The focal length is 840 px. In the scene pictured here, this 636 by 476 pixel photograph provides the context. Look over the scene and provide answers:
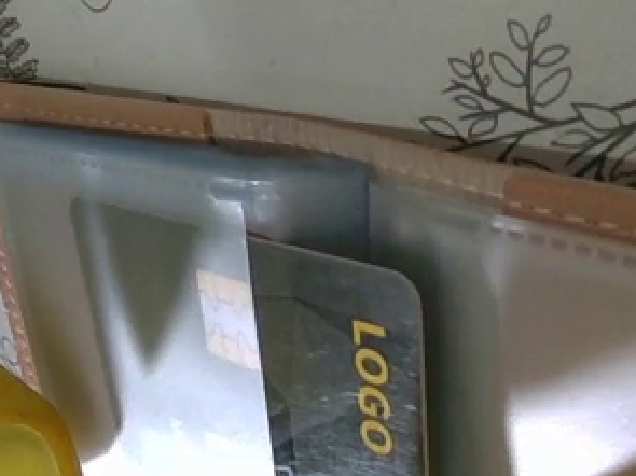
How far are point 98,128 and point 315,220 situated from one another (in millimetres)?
44

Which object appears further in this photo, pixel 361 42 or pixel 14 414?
pixel 14 414

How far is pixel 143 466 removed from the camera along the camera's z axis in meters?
0.131

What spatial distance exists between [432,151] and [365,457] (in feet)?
0.112

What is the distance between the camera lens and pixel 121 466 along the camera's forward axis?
13.6 centimetres

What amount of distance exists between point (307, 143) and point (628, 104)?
0.037 metres

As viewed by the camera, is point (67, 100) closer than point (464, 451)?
No

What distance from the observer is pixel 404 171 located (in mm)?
87

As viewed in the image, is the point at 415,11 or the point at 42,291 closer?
the point at 415,11

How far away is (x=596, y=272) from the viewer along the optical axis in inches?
2.90

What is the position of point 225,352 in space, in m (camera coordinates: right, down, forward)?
(-0.011, 0.014, 0.105)

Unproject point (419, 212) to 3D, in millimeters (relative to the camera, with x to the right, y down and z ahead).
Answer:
(10, -3, 86)

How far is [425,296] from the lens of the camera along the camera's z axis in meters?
0.088

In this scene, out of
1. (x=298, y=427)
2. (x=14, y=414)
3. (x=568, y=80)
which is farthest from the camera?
(x=14, y=414)

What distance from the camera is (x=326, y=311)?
89 mm

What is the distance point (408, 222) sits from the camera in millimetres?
87

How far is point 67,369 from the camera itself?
13.8cm

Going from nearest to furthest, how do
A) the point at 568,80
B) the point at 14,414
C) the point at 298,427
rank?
1. the point at 568,80
2. the point at 298,427
3. the point at 14,414

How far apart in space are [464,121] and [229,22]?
3.3 centimetres

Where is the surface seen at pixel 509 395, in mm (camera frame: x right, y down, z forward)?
(20, 16, 84)

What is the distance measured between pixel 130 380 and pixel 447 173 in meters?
0.064

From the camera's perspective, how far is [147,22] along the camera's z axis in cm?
11.1
